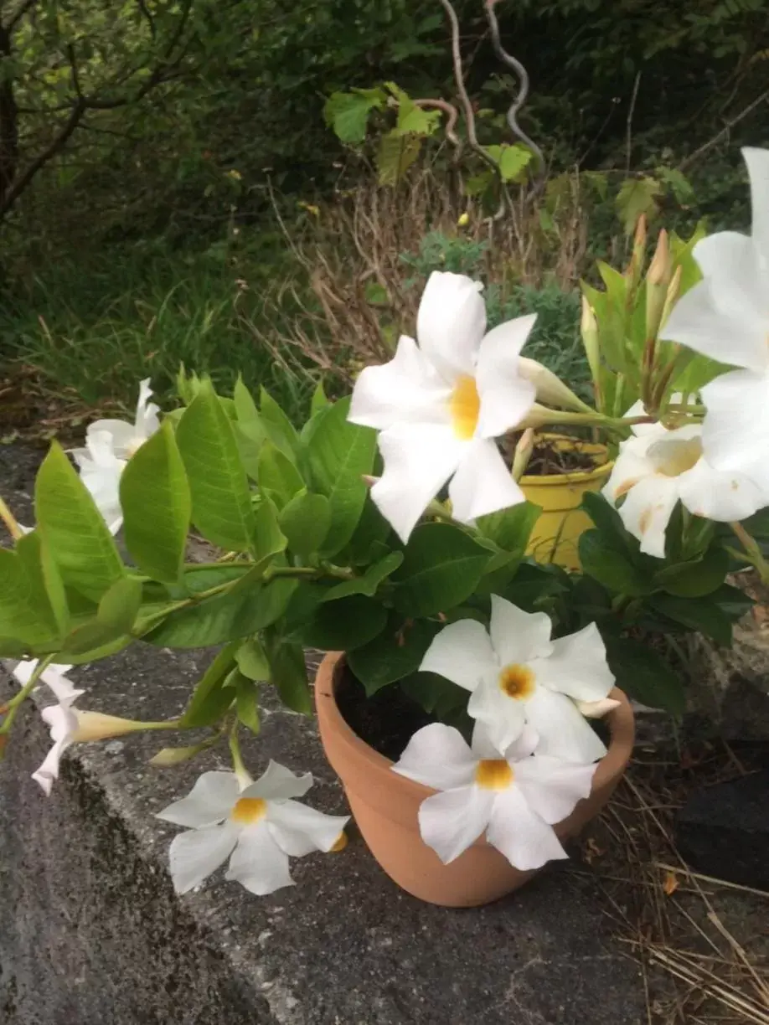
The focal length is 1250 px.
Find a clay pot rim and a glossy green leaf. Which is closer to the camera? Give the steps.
Clay pot rim: pixel (420, 790), depth ≈ 67.3 cm
Glossy green leaf: pixel (215, 474), depth ≈ 56.3 cm
Comparison: 56.3 < 67.3
Closer: glossy green leaf
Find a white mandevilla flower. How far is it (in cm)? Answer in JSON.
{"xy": [446, 407], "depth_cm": 52.9}
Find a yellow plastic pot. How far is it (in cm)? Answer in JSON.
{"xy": [564, 504], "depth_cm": 104.1}
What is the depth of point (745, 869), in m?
0.828
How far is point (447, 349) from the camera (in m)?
0.513
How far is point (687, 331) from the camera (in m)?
0.464
